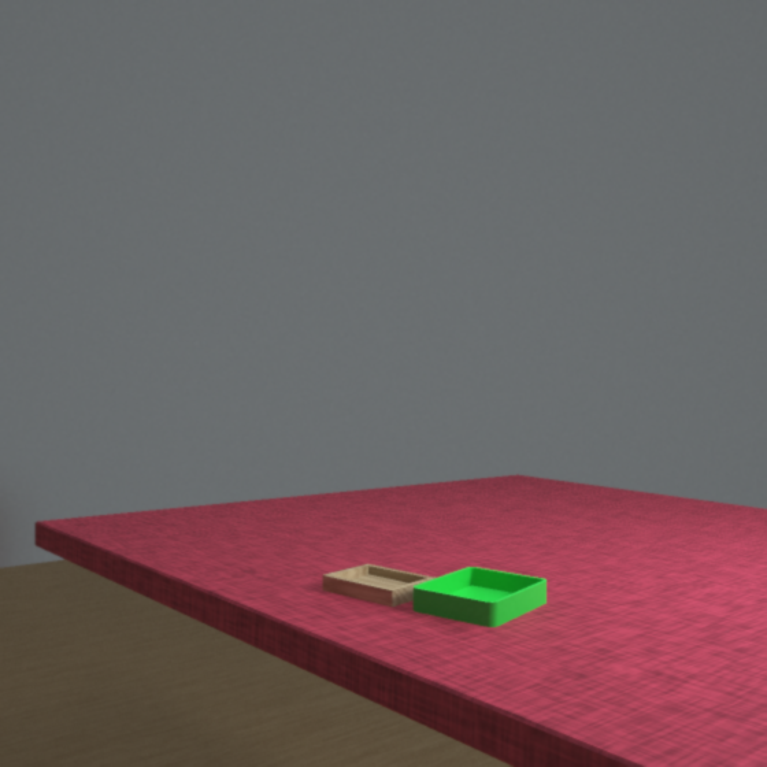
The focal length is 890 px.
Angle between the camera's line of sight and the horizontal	1 deg
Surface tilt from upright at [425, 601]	0 deg
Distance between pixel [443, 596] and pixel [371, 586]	7 centimetres
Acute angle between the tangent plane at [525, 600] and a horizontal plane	90 deg
